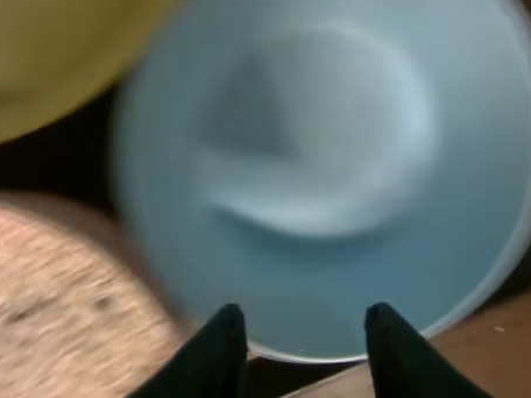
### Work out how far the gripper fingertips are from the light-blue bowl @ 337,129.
2.9 inches

